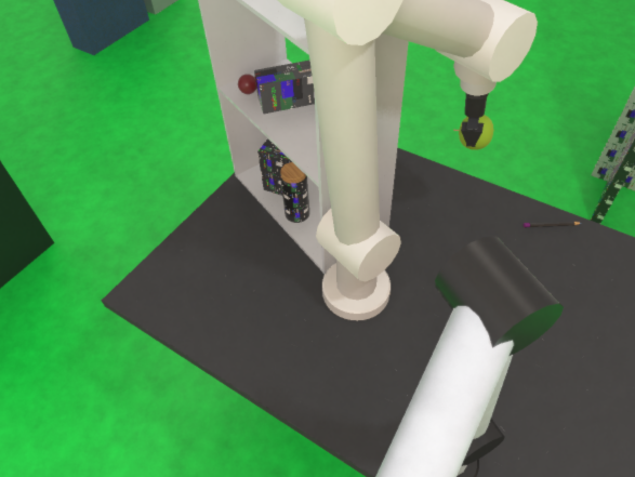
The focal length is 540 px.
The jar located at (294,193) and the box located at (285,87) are 0.23m apart.
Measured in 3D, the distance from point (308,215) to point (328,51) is 0.66m.
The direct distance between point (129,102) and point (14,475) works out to 1.77m.
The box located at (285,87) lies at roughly 1.08m from the camera.
